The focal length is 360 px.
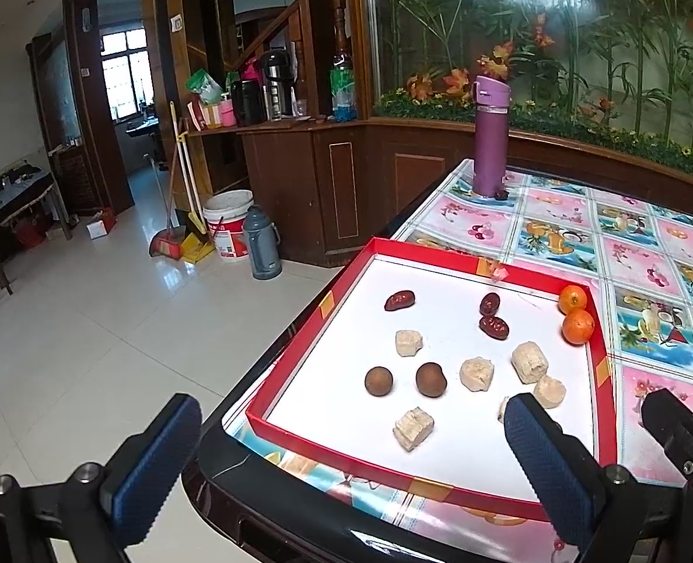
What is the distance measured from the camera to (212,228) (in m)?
1.871

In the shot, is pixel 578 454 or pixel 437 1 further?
pixel 437 1

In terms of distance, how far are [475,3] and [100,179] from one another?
3.332 metres

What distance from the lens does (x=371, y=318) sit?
336 mm

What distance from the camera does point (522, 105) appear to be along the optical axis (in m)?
1.204

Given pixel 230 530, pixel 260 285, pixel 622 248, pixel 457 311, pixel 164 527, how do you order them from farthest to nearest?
pixel 260 285, pixel 164 527, pixel 622 248, pixel 457 311, pixel 230 530

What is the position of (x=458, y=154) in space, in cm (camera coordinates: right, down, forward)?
(44.8, -51.6, 133.7)

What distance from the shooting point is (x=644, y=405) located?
3.86 inches

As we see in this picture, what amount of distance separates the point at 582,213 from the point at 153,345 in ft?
5.272

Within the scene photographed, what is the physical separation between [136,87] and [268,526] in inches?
226.31

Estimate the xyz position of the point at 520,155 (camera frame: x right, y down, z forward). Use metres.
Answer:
(0.670, -0.494, 1.214)

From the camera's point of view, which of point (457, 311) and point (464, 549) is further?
point (457, 311)

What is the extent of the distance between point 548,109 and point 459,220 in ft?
3.514

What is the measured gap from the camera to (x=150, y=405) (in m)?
1.138

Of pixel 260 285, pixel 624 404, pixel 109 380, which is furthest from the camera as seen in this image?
pixel 260 285

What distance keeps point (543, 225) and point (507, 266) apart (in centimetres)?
21.6

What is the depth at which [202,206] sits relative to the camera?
6.563 feet

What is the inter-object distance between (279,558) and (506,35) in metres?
1.571

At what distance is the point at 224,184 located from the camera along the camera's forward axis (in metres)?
2.058

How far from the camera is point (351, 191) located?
1.635m

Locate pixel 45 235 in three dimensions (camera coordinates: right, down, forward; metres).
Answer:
(-3.147, -0.519, 2.745)

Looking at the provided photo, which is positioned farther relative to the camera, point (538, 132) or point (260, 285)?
point (260, 285)

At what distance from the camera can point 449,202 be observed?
0.575 metres
